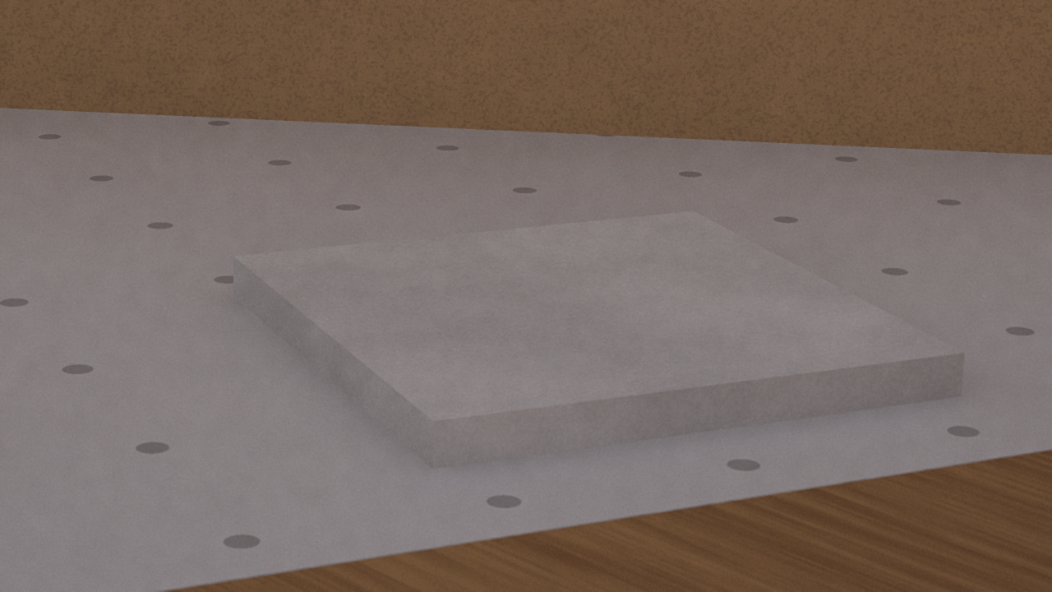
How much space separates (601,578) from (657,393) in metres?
0.058

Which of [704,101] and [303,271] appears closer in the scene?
[303,271]

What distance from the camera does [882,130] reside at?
0.604m

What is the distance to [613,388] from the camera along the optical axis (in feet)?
1.343

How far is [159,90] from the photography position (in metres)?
0.617

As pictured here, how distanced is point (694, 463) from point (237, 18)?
248 mm

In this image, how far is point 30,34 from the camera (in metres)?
0.616

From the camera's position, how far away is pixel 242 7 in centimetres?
60.9

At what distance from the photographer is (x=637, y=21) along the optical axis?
602 mm

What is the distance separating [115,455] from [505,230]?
0.123 m

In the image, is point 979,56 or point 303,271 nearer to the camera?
point 303,271

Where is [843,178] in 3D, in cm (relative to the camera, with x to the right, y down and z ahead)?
(7.1, -2.6, 57.6)

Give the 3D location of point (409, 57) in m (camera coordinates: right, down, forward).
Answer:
(-0.027, -0.056, 0.609)

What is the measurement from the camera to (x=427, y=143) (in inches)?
23.53

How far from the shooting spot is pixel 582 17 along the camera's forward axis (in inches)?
23.72

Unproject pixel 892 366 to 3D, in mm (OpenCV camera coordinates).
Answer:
(61, 12, 426)

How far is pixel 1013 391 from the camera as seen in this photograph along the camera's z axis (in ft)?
1.434

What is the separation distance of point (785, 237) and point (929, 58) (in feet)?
0.302

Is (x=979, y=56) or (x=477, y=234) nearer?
(x=477, y=234)

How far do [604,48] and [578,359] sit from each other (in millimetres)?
194

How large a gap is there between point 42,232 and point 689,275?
13.5cm
